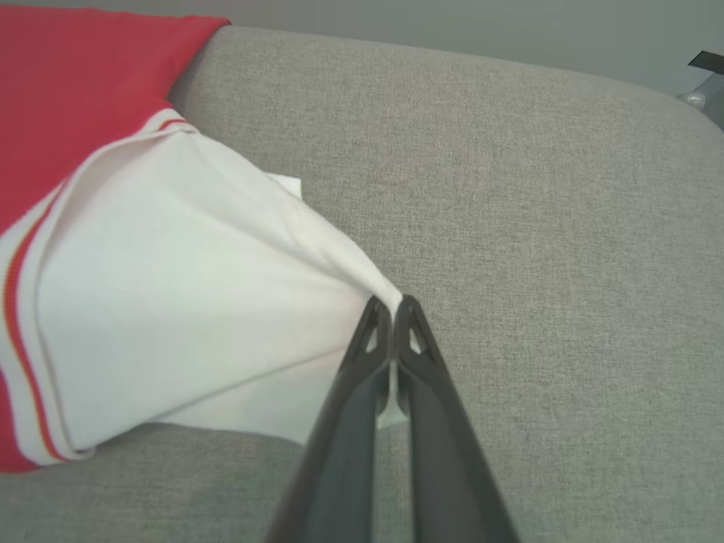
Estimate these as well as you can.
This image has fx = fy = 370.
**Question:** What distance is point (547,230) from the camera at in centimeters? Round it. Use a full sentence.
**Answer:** The range from the camera to point (547,230) is 18 centimeters.

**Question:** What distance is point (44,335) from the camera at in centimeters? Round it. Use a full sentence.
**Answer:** The range from the camera to point (44,335) is 13 centimeters.

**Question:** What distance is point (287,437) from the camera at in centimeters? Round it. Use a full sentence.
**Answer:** The range from the camera to point (287,437) is 14 centimeters.

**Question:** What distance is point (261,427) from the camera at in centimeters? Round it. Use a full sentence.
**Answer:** The range from the camera to point (261,427) is 14 centimeters.

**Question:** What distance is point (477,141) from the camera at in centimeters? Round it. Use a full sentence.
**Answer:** The range from the camera to point (477,141) is 19 centimeters.

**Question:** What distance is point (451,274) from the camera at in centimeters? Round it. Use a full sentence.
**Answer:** The range from the camera to point (451,274) is 17 centimeters.

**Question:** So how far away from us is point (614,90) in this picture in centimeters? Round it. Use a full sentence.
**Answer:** The range from the camera to point (614,90) is 23 centimeters.

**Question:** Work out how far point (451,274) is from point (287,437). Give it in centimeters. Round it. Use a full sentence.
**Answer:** The real-world distance between point (451,274) and point (287,437) is approximately 9 centimeters.

